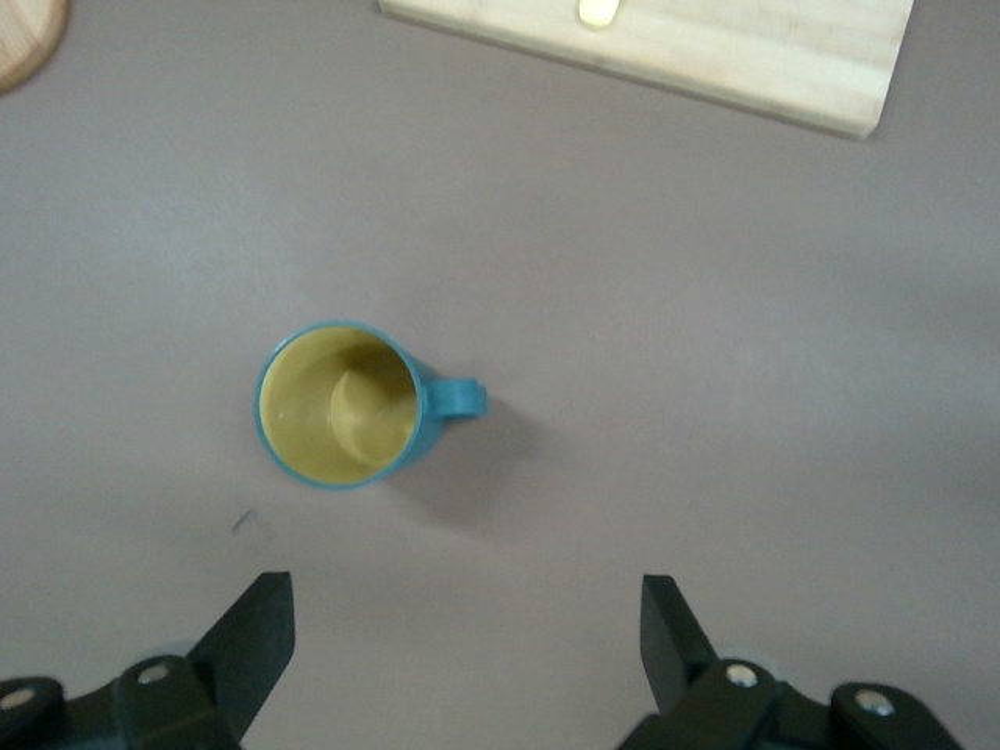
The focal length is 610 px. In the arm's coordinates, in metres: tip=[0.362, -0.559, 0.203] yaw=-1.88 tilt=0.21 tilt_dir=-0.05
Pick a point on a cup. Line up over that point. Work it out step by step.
Cup: pixel (346, 407)
Spot straight below the gripper: (508, 520)
Error right in the picture ≈ -0.102 m
Error up in the picture ≈ 0.072 m
Picture right, in the arm's axes = (cos(yaw), sin(yaw)) = (cos(-1.88), sin(-1.88)) = (-0.304, -0.953)
Picture up, in the arm's axes = (-sin(yaw), cos(yaw)) = (0.953, -0.304)
Move = error right × picture right + error up × picture up = -0.102 × (-0.304, -0.953) + 0.072 × (0.953, -0.304) = (0.100, 0.075) m
Goal = tip + move = (0.362, -0.559) + (0.100, 0.075) = (0.462, -0.484) m
Distance to move = √(0.100² + 0.075²) = 0.125 m
Lined up already (within 0.02 m)? 0.125 ≥ 0.02, so no
